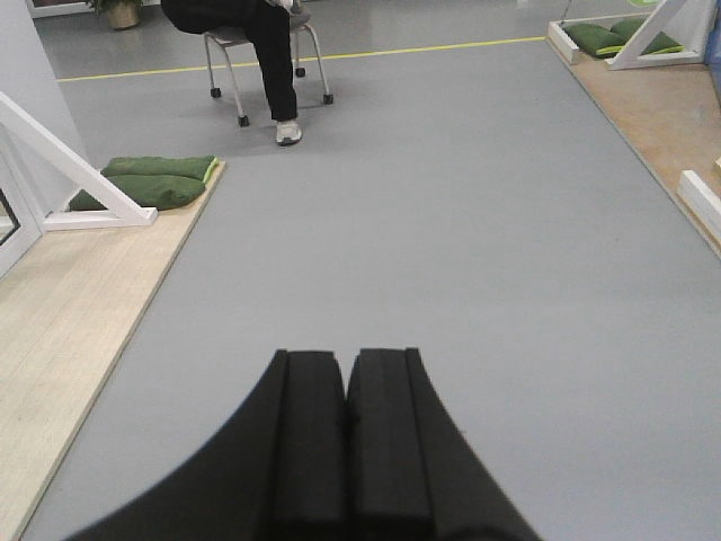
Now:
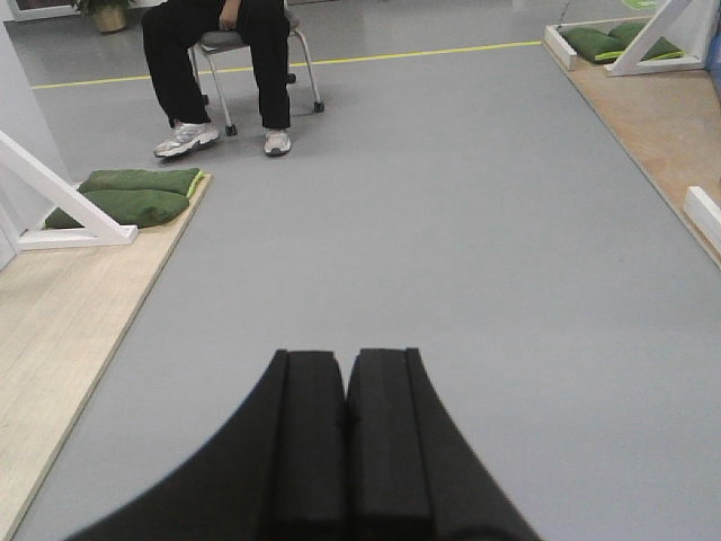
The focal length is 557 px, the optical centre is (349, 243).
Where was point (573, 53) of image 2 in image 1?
[576, 48]
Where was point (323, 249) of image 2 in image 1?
[334, 230]
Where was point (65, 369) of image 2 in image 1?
[94, 336]
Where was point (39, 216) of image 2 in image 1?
[64, 199]
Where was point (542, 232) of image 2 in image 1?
[542, 214]
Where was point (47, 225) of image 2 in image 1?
[71, 208]
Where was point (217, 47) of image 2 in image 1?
[231, 41]
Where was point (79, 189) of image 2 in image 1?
[101, 173]
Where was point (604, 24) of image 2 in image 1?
[606, 20]
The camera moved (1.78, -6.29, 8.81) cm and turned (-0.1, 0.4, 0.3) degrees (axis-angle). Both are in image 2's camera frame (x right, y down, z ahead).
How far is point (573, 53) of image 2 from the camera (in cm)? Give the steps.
Same point in image 1: (576, 48)
Lens distortion: small
Corrected for the turn = (576, 48) rotated by (0.1, -0.4, -0.3) degrees = (571, 46)
Shift in y = 46 − 53 = -7 px, too small to triangulate
Depth ≈ 265.9 cm
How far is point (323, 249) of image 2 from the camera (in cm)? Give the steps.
Same point in image 1: (334, 230)
Lens distortion: small
Corrected for the turn = (334, 230) rotated by (0.1, -0.4, -0.3) degrees = (330, 229)
Shift in y = 229 − 249 = -20 px
Pixels from centre = 229 − 243 = -14 px
Depth = (focal length × move down − pixels from centre × move ahead) / shift = (557 × (-6.29) − (-14) × 8.81) / (-20) = (-3503.53 − (-123.34)) / (-20) = -3380.19 / (-20) = 169.0 cm
